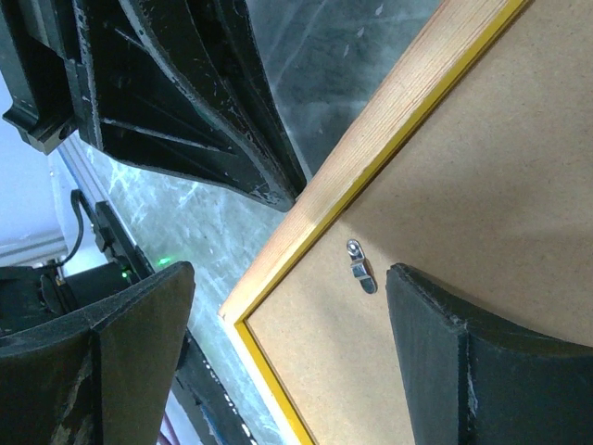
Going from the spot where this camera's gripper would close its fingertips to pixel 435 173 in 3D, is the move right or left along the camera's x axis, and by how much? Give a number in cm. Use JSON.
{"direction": "right", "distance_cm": 4.9}

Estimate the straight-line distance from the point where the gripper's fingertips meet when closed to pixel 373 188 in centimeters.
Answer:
4.4

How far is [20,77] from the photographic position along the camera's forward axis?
125mm

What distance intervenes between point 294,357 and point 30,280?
27.0 centimetres

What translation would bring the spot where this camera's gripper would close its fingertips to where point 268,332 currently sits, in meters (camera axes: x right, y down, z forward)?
(-0.014, 0.047, 0.090)

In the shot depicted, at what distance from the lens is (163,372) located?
0.119 meters

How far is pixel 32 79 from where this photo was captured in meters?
0.127

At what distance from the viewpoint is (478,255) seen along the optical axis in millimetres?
130

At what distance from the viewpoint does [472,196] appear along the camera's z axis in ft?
0.414

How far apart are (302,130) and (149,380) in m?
0.122

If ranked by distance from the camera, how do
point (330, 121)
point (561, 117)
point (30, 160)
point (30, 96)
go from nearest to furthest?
point (561, 117) → point (30, 96) → point (330, 121) → point (30, 160)

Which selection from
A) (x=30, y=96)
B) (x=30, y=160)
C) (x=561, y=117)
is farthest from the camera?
(x=30, y=160)

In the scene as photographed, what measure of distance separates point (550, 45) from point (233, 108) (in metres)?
0.095

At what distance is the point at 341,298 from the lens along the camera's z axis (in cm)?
18.3

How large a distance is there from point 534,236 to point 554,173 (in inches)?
0.76

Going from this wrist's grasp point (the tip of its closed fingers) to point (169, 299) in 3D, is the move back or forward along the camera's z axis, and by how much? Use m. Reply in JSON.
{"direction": "back", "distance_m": 0.025}

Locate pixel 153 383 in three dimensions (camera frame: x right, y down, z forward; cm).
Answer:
(-3.9, 4.4, 11.1)

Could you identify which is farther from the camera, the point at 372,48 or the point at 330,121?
the point at 330,121

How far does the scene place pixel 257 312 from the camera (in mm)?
243

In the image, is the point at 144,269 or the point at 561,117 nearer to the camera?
the point at 561,117

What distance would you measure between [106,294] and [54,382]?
1.150 ft

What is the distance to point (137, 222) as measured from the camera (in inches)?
15.60

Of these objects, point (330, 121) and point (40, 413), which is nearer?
point (40, 413)

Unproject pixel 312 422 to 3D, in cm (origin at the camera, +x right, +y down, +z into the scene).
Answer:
(0.9, 11.5, 23.2)

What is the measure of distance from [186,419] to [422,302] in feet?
1.385

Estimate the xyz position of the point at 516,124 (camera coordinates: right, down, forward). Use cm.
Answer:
(6.2, -2.8, 11.2)

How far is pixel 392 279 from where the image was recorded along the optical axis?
0.450 feet
